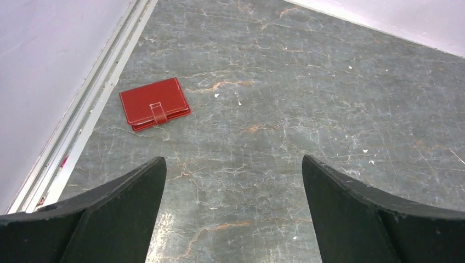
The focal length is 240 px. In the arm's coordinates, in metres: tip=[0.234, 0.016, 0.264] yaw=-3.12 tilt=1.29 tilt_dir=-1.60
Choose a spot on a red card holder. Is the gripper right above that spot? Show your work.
Red card holder: pixel (154, 103)
Going straight down, the gripper lands at: (209, 205)
Offset right in the image ≈ -0.102 m
Offset up in the image ≈ 0.165 m
Image right, in the arm's axes = (cos(yaw), sin(yaw)) = (cos(-3.12), sin(-3.12)) = (-1.000, -0.022)
Image up, in the arm's axes = (-sin(yaw), cos(yaw)) = (0.022, -1.000)
Move = offset right * image right + offset up * image up = -0.102 * (-1.000, -0.022) + 0.165 * (0.022, -1.000) = (0.106, -0.163) m
New position = tip + move = (0.234, 0.016) + (0.106, -0.163) = (0.340, -0.147) m
Distance to move = sqrt(0.106^2 + (-0.163)^2) = 0.194 m
Lined up (within 0.02 m)? 0.194 >= 0.02, so no
